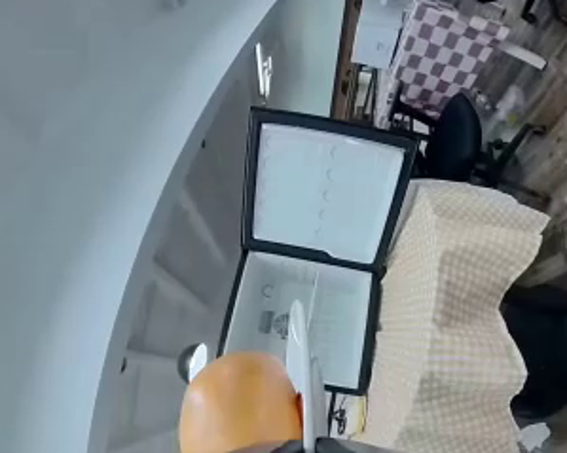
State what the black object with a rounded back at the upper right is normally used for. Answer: Sitting on
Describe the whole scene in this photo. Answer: The view is tilted sideways and shows an indoor room with an open, dark-edged box with a white interior near the middle. A rounded orange object and a slim white piece are in the foreground at the bottom, next to a table draped in a pale checked cloth. Pale curved surfaces fill the left side, while a black chair and another checked cloth can be seen at the upper right.
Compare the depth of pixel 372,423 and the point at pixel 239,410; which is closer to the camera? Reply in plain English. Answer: It's the point at pixel 239,410.
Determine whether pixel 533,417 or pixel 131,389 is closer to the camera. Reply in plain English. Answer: Going with pixel 533,417.
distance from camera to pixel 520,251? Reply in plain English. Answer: Approximately 0.44 m.
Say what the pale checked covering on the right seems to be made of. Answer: It seems to be made of fabric.
